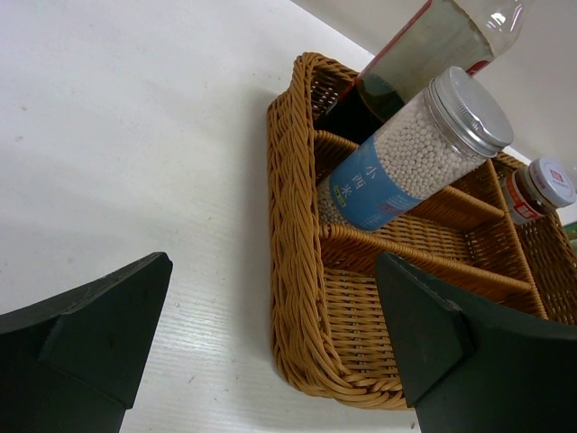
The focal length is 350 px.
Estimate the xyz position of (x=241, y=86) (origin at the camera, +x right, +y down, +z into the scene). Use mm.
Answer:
(-40, -133, 346)

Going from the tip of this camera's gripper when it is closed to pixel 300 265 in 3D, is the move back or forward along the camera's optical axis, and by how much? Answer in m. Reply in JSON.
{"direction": "forward", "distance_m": 0.063}

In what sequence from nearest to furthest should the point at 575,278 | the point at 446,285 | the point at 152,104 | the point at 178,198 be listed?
the point at 446,285 < the point at 178,198 < the point at 152,104 < the point at 575,278

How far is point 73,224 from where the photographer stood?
21.4 centimetres

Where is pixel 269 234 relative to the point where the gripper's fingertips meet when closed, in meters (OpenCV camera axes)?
(-0.005, -0.007, 0.130)

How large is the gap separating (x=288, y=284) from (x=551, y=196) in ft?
1.077

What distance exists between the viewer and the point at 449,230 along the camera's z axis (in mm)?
404

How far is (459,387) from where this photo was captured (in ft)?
0.265

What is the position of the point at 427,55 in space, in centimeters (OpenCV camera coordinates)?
(10.6, -12.1, 25.4)

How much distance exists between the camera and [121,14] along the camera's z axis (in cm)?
30.9

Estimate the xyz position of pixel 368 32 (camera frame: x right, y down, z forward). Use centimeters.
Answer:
(13.4, -29.5, 54.3)

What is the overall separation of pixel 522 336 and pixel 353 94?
26.9cm

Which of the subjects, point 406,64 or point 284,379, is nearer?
point 284,379

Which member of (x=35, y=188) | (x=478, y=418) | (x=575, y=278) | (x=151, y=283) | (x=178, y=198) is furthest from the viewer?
(x=575, y=278)

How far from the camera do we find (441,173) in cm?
21.4

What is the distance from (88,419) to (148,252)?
148 millimetres

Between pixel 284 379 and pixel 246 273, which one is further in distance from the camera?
pixel 246 273

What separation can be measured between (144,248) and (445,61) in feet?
0.813

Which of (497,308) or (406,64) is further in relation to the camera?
(406,64)

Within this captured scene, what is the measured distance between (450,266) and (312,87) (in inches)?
8.16

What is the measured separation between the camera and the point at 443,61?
252 mm

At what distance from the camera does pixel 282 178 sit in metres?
0.284

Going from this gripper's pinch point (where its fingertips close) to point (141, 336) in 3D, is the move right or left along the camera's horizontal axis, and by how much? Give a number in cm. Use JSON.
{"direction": "left", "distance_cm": 4.4}

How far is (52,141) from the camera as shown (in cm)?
23.0

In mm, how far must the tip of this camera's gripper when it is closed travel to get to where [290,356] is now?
100

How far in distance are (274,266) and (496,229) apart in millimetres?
273

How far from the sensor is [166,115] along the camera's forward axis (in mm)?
284
